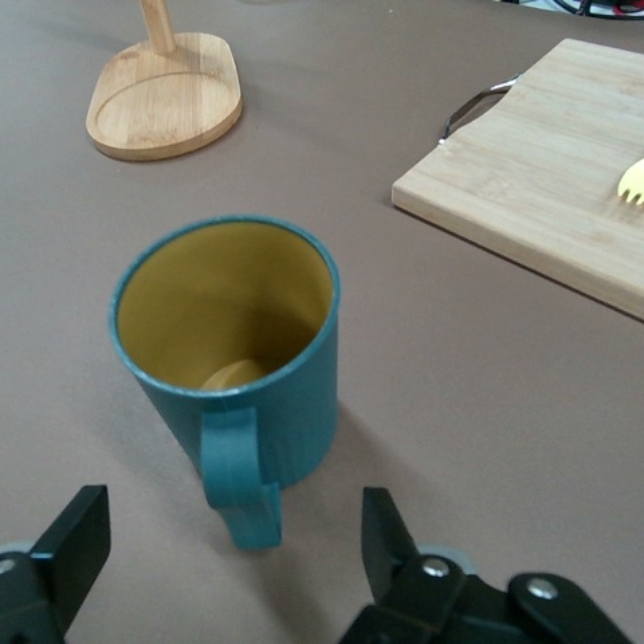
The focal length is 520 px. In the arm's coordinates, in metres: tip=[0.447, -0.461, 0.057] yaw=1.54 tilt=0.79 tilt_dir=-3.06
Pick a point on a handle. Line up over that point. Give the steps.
Handle: pixel (243, 485)
Where the gripper would land: (261, 578)
Gap right in the image ≈ 0.005 m (measured parallel to the ground, though from here the point appears left of the landing spot)
Gap up in the image ≈ 0.007 m
Image right, in the arm's axes = (cos(yaw), sin(yaw)) = (cos(1.54), sin(1.54)) = (0.031, 1.000)
Image up, in the arm's axes = (-sin(yaw), cos(yaw)) = (-1.000, 0.031)
Move = gap right * image right + gap up * image up = 0.005 * (0.031, 1.000) + 0.007 * (-1.000, 0.031) = (-0.007, 0.005) m
New position = tip + move = (0.447, -0.461) + (-0.007, 0.005) = (0.440, -0.456) m
Length of the move = sqrt((-0.007)^2 + 0.005^2) = 0.009 m
Already lined up (within 0.02 m)? 0.009 < 0.02, so yes
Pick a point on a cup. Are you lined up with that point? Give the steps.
Cup: pixel (230, 354)
Where the gripper would land: (261, 578)
Gap right in the image ≈ -0.015 m
Gap up in the image ≈ 0.107 m
Image right, in the arm's axes = (cos(yaw), sin(yaw)) = (cos(1.54), sin(1.54)) = (0.031, 1.000)
Image up, in the arm's axes = (-sin(yaw), cos(yaw)) = (-1.000, 0.031)
Move = gap right * image right + gap up * image up = -0.015 * (0.031, 1.000) + 0.107 * (-1.000, 0.031) = (-0.107, -0.012) m
New position = tip + move = (0.447, -0.461) + (-0.107, -0.012) = (0.340, -0.473) m
Length of the move = sqrt((-0.107)^2 + (-0.012)^2) = 0.108 m
Lined up (within 0.02 m)? 0.108 >= 0.02, so no
